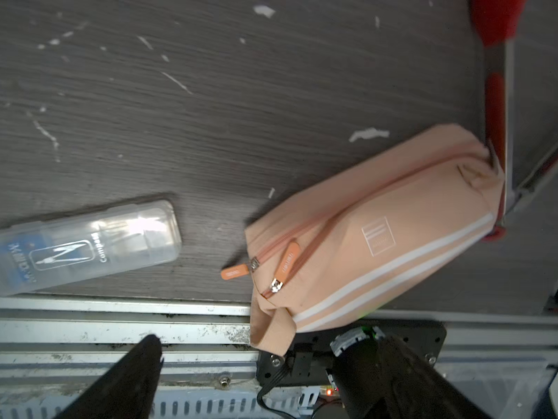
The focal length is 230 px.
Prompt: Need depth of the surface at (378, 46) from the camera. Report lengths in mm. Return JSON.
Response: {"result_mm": 168}

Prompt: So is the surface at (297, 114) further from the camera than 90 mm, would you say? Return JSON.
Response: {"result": true}

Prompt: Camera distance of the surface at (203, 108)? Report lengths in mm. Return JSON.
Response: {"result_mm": 161}

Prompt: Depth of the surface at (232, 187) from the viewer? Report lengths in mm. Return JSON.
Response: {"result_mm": 178}

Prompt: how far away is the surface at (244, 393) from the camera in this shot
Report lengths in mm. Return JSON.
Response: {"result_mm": 232}

